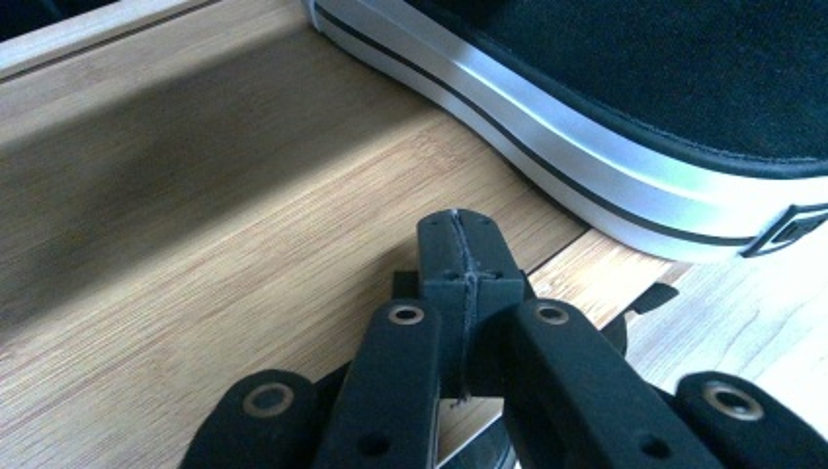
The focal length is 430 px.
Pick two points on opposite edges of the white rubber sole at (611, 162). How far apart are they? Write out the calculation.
Real size ≈ 14.2 cm
Edges: (354, 56), (778, 232)
Size in pixels = √((778 - 354)² + (232 - 56)²) = 459 px
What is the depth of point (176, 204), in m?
0.131
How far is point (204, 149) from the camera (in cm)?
14.3
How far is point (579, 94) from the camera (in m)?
0.103
